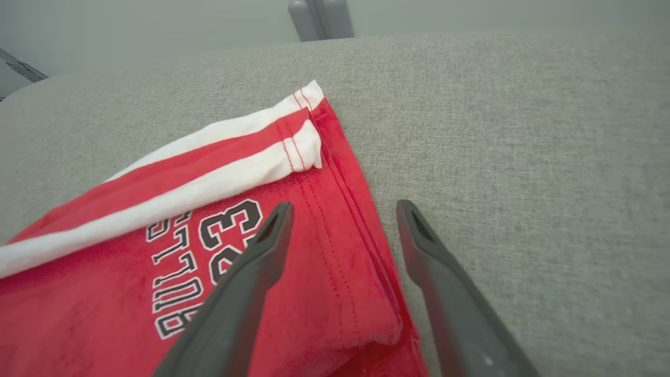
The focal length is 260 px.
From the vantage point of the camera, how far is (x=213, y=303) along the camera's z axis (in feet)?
0.215

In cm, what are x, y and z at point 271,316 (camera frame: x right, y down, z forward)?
(-2.5, 5.2, 10.3)

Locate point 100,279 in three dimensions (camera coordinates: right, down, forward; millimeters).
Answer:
(-119, 46, 126)

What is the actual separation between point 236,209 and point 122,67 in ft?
0.865

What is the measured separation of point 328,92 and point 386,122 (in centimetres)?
4.7

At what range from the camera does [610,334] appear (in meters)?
0.085

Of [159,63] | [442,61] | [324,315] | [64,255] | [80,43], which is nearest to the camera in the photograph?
[324,315]

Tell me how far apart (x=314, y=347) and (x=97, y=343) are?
0.103 meters

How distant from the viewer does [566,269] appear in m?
0.097

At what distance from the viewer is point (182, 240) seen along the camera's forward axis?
0.127 metres

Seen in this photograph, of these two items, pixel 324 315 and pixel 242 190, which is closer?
pixel 324 315

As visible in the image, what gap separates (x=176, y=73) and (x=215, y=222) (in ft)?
0.591

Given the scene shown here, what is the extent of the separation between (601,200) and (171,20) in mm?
718

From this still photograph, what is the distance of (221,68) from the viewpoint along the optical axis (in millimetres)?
218

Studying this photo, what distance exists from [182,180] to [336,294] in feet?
0.308

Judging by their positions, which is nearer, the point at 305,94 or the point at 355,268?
the point at 355,268

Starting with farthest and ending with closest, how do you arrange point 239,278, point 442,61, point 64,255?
point 442,61, point 64,255, point 239,278

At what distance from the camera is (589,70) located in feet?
0.438

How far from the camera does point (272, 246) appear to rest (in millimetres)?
85

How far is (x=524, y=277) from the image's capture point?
0.099m

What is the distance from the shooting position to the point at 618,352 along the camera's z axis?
83 millimetres

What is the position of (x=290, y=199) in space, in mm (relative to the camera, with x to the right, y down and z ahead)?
(-22, 6, 127)

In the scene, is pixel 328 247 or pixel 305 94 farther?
pixel 305 94
